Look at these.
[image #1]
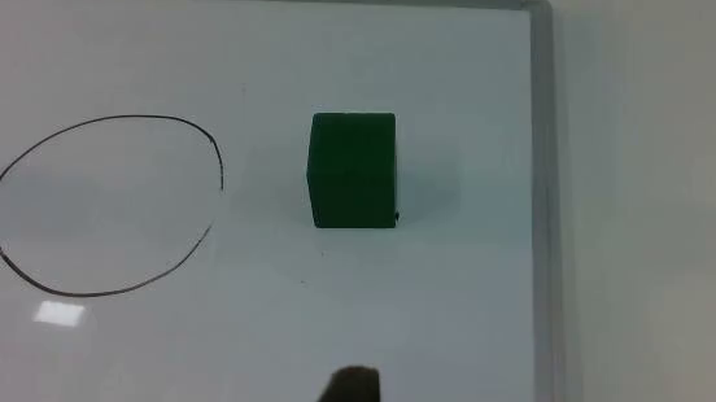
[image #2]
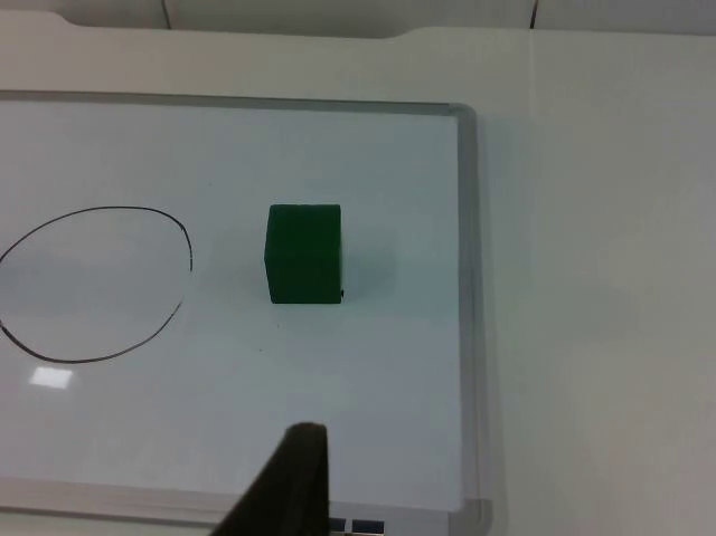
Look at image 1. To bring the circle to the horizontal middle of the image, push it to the right.
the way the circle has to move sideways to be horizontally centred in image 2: right.
